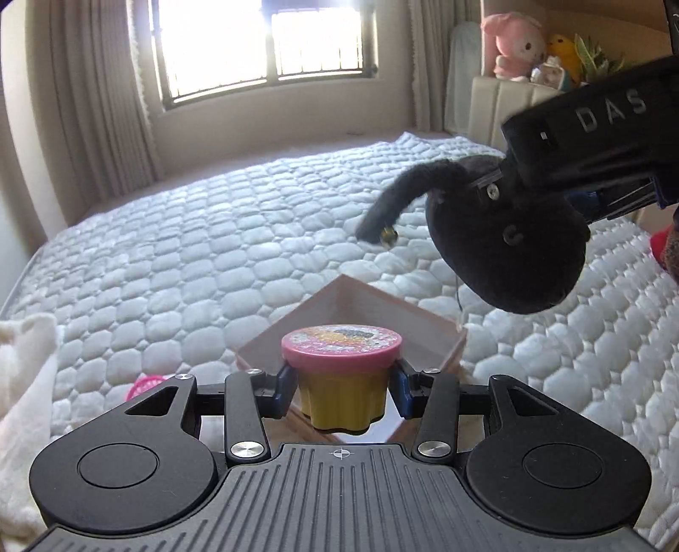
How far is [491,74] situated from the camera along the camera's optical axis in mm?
1125

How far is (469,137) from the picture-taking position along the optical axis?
130.4 cm

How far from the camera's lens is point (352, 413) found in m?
0.111

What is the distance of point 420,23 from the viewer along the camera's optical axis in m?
1.465

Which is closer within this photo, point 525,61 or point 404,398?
point 404,398

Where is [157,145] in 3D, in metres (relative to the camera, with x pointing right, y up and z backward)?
(-1.048, 0.772, -1.483)

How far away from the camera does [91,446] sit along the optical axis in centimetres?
4.9

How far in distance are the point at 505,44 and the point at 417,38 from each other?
30.99 inches

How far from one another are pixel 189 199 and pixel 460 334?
2.848ft

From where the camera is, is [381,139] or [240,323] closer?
[240,323]

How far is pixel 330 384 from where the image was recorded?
0.109 metres

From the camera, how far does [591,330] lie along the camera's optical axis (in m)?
0.385

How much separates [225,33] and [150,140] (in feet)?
2.522

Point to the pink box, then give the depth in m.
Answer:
(456, 343), 0.324 m

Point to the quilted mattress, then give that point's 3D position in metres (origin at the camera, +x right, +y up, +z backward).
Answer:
[212, 255], at (-0.263, 0.052, -0.620)

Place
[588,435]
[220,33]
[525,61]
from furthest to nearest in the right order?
[220,33], [525,61], [588,435]

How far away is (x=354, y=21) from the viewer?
1535mm

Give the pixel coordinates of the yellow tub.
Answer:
(341, 393)

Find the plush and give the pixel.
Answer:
(505, 242)

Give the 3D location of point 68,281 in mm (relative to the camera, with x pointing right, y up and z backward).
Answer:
(-691, -3, -586)

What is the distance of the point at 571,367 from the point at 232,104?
1.908 m
